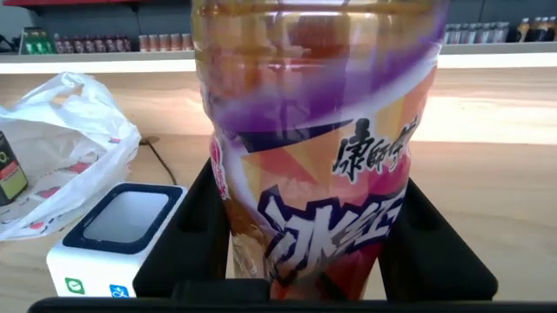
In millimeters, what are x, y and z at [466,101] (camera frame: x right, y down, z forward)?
(329, -97, 492)

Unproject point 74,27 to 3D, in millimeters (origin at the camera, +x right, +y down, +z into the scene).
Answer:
(-1472, -940, 2045)

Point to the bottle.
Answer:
(322, 165)

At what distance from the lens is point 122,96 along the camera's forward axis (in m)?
0.629

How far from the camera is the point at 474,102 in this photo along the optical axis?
490 mm

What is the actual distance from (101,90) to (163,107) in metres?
0.190

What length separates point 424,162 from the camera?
468 millimetres

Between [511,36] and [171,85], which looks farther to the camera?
[511,36]

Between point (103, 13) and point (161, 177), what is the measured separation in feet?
6.984

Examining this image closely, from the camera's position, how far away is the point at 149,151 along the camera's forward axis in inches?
22.46

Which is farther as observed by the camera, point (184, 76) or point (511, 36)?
point (511, 36)

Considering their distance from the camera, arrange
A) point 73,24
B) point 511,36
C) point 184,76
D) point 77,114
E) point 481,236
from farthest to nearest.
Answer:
1. point 73,24
2. point 511,36
3. point 184,76
4. point 77,114
5. point 481,236

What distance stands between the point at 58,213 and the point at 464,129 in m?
0.645

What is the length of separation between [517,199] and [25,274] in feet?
1.955

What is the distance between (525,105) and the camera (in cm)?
48.0

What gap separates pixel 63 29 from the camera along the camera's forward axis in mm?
2054

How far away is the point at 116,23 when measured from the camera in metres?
2.032

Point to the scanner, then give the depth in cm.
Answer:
(117, 239), 24.6 cm

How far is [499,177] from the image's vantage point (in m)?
0.422
